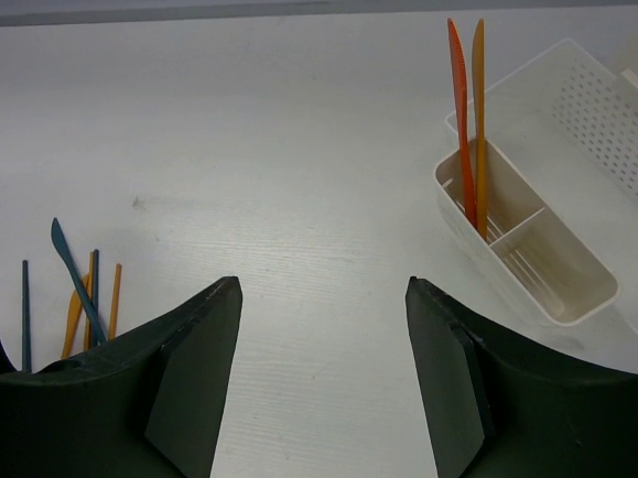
**Question:** From the camera's perspective, is 'to the right of the thin blue utensil at (x=58, y=241)' a wrong description of where the orange utensil at (x=455, y=46) is?
**Answer:** No.

**Question:** Suppose the image is mirrored top-to-bottom; is the thin blue utensil at (x=58, y=241) then positioned higher in it than the orange utensil at (x=455, y=46)?
**Answer:** Yes.

**Question:** If the robot must leave behind whichever item appears nearer the bottom of the photo, which of the thin blue utensil at (x=58, y=241) or the orange utensil at (x=455, y=46) does it take?
**Answer:** The orange utensil.

**Question:** If the thin blue utensil at (x=58, y=241) were nudged slightly to the right from the camera's view, would the thin blue utensil at (x=58, y=241) and the orange utensil at (x=455, y=46) end up closer together or further apart?
**Answer:** Closer together.

